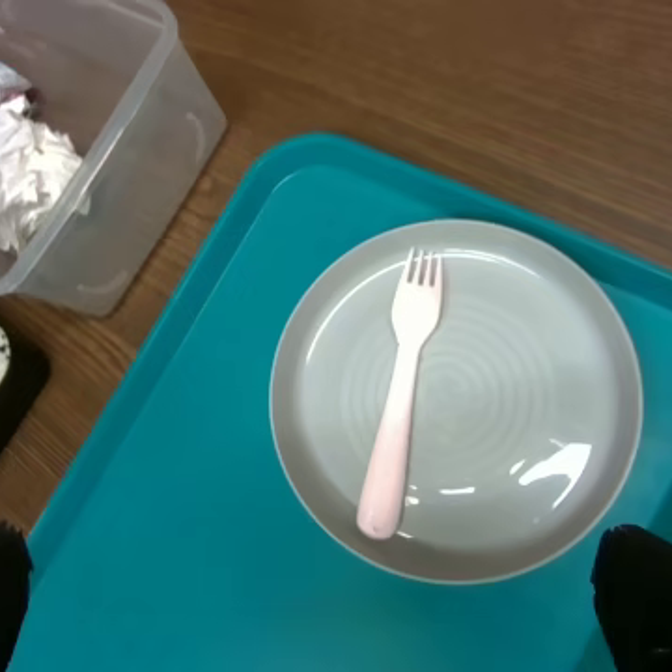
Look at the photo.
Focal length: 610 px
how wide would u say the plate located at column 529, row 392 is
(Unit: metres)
0.186

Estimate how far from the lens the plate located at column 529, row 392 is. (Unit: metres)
0.314

